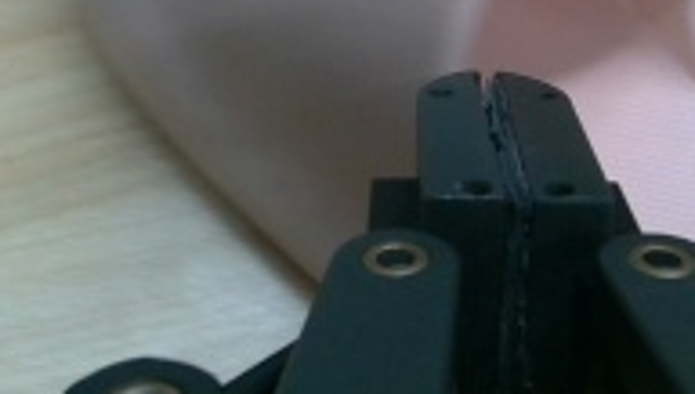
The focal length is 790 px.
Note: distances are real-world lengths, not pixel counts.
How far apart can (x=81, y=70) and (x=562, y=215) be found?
0.443ft

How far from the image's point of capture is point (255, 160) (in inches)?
6.08

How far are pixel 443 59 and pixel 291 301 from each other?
0.070 metres

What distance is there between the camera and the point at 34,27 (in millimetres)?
188

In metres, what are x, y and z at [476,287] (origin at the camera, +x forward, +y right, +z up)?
(0.085, 0.014, -0.010)

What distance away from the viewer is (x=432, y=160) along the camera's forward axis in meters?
0.090

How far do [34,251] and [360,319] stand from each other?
115 mm

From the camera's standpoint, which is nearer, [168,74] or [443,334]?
[443,334]

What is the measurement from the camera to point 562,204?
8.2 cm

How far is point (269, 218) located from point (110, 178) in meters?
0.037

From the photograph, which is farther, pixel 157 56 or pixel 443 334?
pixel 157 56

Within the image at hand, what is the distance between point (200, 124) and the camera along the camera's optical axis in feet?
0.525

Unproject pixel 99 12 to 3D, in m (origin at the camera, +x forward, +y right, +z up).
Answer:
(0.167, -0.051, 0.039)

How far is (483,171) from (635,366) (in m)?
0.028

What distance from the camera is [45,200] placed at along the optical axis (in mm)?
171

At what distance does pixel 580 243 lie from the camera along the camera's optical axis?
0.082 m

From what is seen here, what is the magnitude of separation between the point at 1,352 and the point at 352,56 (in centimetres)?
8.9

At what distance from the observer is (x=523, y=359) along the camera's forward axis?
0.085 meters

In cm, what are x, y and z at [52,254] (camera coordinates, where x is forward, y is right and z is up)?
(16.6, -5.8, -1.1)

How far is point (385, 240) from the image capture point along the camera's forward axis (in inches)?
3.19

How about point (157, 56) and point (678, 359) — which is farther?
point (157, 56)
